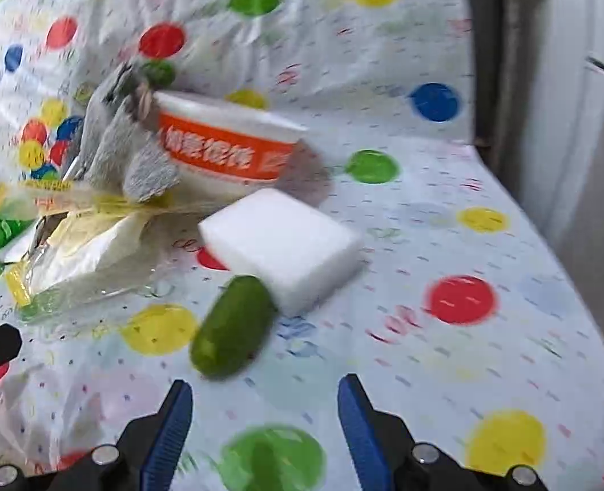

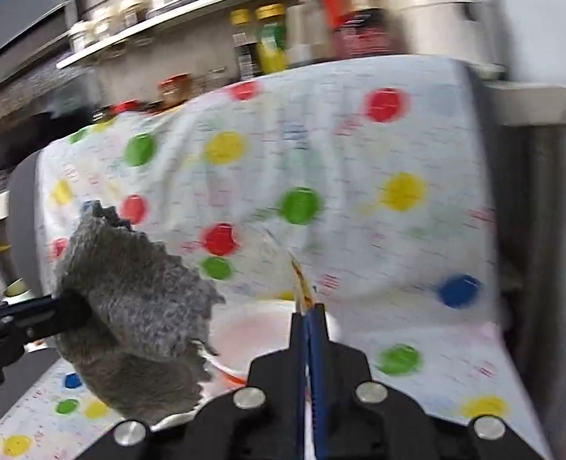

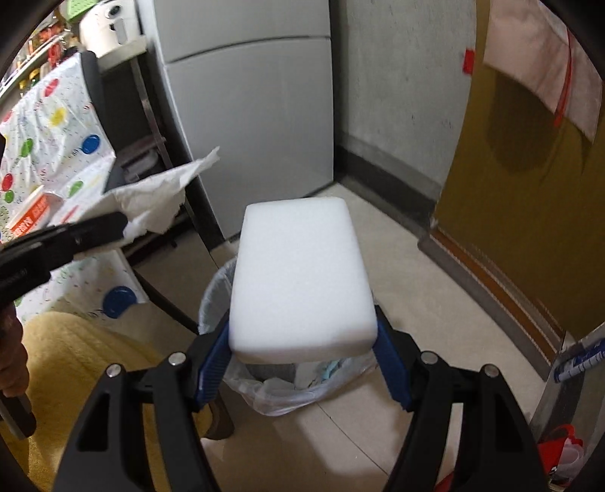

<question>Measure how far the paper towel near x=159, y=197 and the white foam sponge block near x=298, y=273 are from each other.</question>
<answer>Approximately 3.8 in.</answer>
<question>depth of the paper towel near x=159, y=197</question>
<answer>Approximately 4.7 in.</answer>
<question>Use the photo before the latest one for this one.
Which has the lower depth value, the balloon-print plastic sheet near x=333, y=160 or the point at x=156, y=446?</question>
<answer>The point at x=156, y=446.</answer>
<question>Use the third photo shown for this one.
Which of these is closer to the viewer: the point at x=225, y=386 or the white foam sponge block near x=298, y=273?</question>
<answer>The white foam sponge block near x=298, y=273.</answer>
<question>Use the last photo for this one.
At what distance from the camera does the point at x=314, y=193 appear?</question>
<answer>Approximately 35.9 in.</answer>
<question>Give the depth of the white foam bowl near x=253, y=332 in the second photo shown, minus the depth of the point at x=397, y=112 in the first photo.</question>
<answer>4.0 in.</answer>
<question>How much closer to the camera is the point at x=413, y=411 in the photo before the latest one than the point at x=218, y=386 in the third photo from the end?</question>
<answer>4.3 in.</answer>
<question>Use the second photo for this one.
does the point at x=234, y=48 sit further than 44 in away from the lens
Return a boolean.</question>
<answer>False</answer>
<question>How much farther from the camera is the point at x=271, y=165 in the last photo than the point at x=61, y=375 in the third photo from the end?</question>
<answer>20.5 in.</answer>
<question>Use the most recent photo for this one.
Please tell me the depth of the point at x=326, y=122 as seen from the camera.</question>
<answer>Approximately 28.0 in.</answer>
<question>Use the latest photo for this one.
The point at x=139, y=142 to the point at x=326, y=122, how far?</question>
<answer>Approximately 28.9 in.</answer>
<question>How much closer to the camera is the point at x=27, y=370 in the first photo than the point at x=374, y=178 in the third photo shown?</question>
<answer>26.7 in.</answer>
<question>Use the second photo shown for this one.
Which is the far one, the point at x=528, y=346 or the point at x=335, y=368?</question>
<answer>The point at x=528, y=346.</answer>
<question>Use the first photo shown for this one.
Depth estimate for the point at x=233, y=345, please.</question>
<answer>Approximately 7.2 in.</answer>
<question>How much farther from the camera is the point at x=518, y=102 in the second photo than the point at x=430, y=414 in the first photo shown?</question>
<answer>9.9 in.</answer>
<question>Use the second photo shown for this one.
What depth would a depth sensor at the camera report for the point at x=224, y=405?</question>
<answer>Approximately 2.9 in.</answer>
